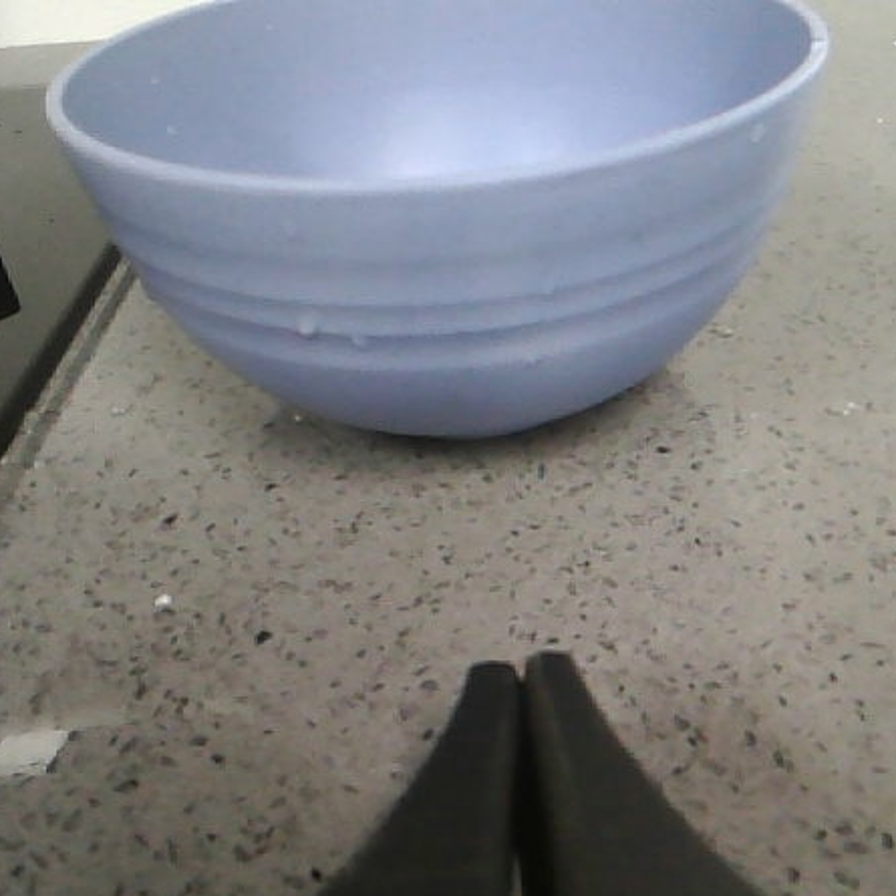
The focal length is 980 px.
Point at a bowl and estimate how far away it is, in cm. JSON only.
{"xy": [443, 224], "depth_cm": 14.6}
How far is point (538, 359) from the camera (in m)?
0.17
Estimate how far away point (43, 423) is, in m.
0.23
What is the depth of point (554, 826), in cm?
8.0
